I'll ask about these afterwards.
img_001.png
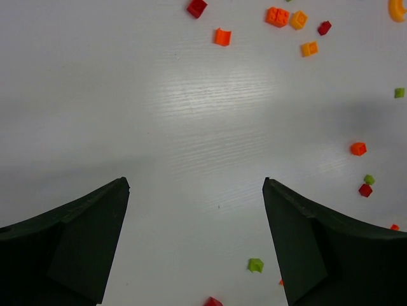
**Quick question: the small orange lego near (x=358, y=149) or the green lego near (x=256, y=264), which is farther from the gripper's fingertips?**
The small orange lego

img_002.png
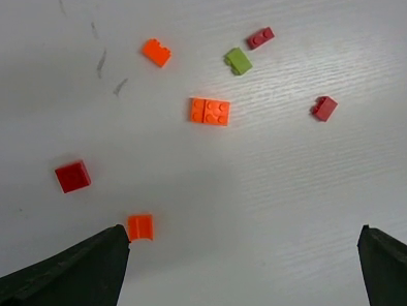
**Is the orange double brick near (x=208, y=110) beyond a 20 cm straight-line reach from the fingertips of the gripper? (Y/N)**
N

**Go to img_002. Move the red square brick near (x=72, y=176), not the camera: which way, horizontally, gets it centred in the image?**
Right

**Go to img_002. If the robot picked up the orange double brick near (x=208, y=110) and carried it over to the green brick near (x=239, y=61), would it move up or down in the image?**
Up

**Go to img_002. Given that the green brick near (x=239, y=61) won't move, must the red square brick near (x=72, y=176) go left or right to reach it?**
Right

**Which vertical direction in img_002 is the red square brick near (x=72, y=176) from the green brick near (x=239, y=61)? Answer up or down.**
Down

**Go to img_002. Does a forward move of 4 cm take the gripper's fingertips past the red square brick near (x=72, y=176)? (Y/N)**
N

